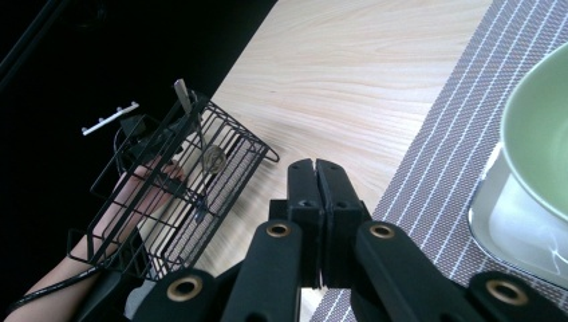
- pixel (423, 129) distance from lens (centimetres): 26
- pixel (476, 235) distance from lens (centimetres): 18
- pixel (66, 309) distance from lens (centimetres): 44
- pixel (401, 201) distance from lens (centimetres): 24
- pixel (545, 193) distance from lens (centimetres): 14
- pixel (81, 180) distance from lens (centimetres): 108
